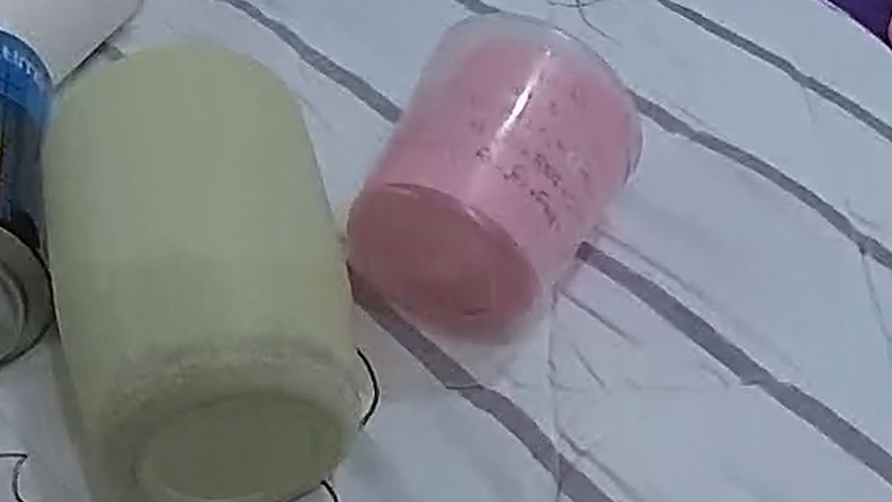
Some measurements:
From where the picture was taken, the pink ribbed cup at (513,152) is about 23.7 cm away.
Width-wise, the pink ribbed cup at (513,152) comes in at 5.8 cm.
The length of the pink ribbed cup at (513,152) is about 8.5 cm.
